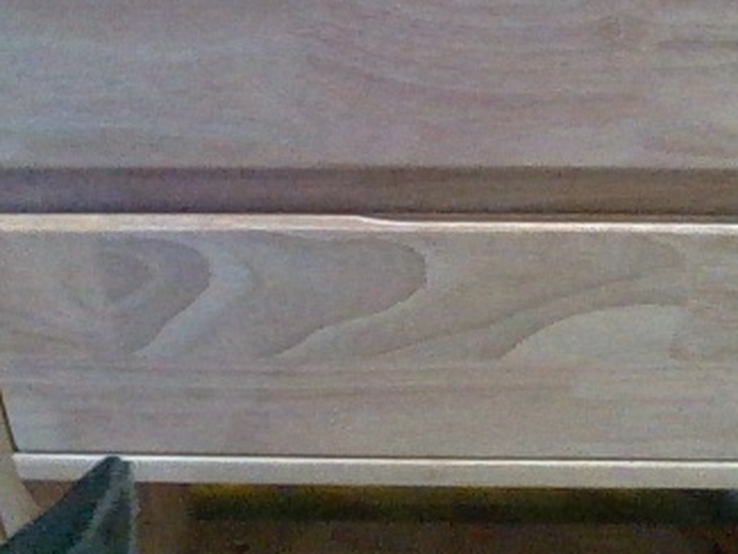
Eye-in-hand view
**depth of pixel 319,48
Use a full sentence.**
The depth of pixel 319,48 is 34.9 cm.

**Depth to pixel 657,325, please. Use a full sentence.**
Seen from the camera, pixel 657,325 lies at a depth of 41.5 cm.

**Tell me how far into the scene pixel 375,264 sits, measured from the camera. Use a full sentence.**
From the lens, pixel 375,264 is about 40.1 cm away.

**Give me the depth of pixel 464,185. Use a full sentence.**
Pixel 464,185 lies at roughly 39.0 cm from the camera.

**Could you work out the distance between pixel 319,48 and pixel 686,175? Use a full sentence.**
The segment joining pixel 319,48 and pixel 686,175 has a length of 16.4 cm.

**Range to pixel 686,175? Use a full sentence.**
Seen from the camera, pixel 686,175 lies at a depth of 38.3 cm.

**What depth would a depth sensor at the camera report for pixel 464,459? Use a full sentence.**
Seen from the camera, pixel 464,459 lies at a depth of 46.1 cm.

